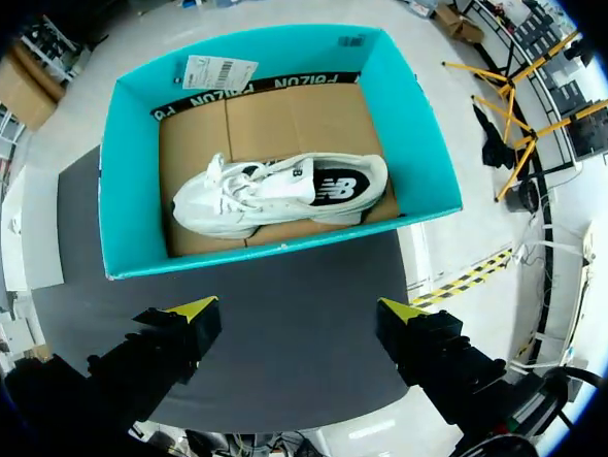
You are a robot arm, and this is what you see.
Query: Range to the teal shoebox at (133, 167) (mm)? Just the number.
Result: 235
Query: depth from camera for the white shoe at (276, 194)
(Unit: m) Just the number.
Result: 0.226
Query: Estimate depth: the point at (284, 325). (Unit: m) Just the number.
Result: 0.327
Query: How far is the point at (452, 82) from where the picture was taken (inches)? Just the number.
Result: 48.8
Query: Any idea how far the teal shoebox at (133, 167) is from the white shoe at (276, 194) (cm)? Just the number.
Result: 22.3
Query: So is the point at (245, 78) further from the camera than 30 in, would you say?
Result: no
